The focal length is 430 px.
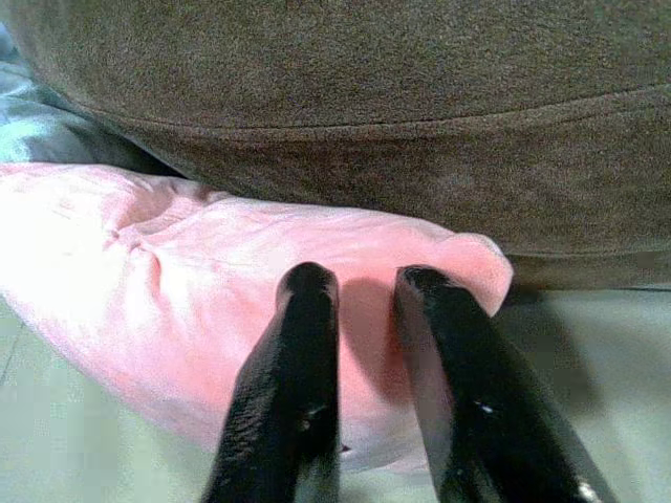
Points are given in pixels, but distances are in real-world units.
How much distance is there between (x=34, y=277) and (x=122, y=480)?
1.358 feet

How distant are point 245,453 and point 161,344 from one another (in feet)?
0.389

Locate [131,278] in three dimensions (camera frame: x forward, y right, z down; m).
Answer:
(0.175, -0.084, 0.012)

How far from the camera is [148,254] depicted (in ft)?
0.593

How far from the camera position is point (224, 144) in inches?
7.19

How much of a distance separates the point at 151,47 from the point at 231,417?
0.164 meters

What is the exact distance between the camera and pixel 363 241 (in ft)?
0.471

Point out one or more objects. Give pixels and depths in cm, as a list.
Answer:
- pink fabric [158,272]: 17.4 cm

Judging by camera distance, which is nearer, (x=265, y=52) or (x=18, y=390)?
(x=265, y=52)

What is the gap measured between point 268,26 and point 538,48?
0.086m

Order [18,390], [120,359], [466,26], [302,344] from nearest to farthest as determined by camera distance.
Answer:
[302,344], [466,26], [120,359], [18,390]

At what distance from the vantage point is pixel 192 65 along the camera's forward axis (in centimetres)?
16.5

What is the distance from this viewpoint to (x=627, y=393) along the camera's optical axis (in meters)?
0.346

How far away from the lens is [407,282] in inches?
3.73

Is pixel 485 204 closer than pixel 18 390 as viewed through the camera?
Yes

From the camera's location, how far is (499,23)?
11.9cm

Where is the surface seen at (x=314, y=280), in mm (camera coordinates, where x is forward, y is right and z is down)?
(90, -4, 7)

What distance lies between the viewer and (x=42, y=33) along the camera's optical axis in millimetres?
213
